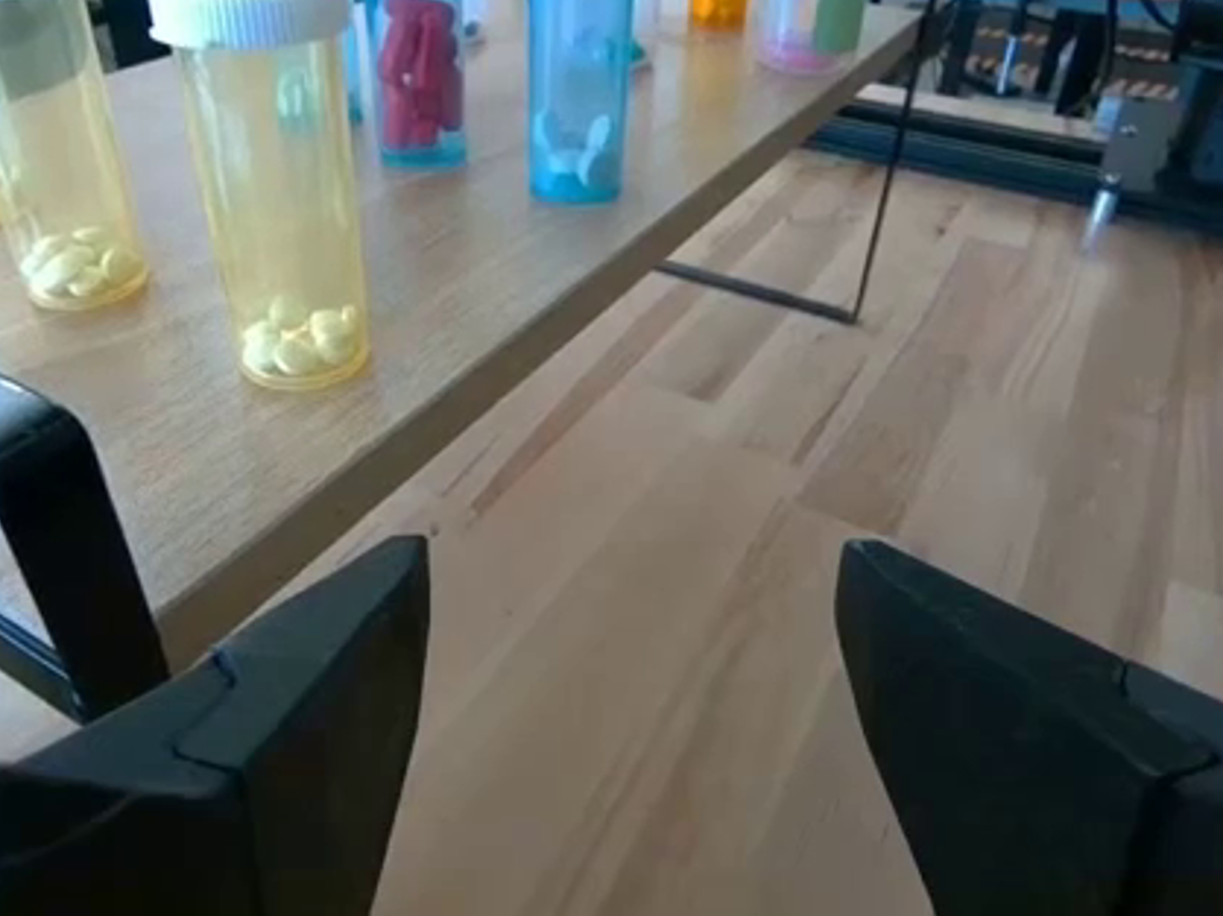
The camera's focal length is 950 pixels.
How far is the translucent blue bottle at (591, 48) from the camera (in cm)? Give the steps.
Physical size ≈ 2.3 cm
Endpoints: (528, 48), (633, 48)
Size in pixels = 633 - 528 = 105 px
Depth = focal length · physical size / size in pixels = 950 · 2.3 / 105 = 20.8 cm
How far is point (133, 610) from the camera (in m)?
0.107
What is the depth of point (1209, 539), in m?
0.349
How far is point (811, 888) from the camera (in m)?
0.240
